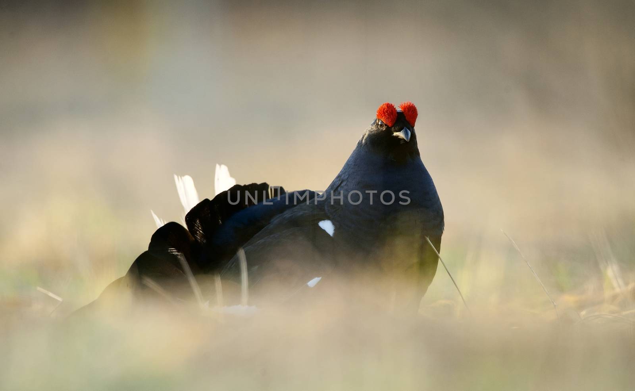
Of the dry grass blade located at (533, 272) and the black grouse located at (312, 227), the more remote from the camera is the black grouse.
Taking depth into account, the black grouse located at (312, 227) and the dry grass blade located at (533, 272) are 32 centimeters apart.
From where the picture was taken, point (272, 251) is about 110 centimeters away.
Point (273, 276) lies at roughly 107 centimeters from the camera.
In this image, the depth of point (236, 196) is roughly 126 centimeters.
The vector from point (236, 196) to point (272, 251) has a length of 19 centimeters.
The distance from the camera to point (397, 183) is 108 centimeters.
